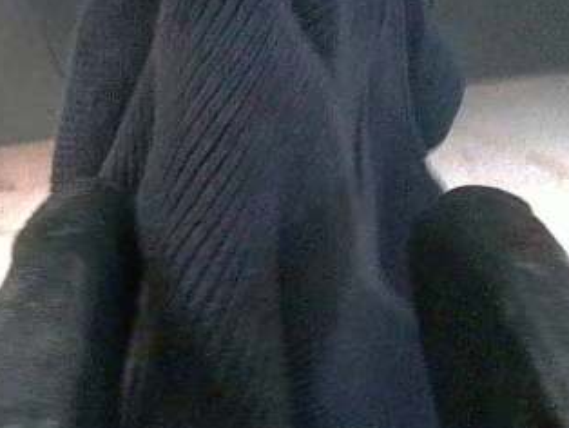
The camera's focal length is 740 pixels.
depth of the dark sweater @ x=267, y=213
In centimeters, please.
Roughly 8.2 centimeters from the viewpoint.
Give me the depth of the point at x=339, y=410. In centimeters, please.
9.2 centimeters from the camera.
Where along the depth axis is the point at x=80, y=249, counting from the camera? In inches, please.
3.0 inches.
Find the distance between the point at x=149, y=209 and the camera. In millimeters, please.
About 83 millimeters from the camera.
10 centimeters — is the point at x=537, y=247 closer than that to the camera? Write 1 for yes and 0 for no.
1
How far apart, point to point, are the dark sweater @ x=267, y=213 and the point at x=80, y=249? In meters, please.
About 0.021 meters, straight-line.
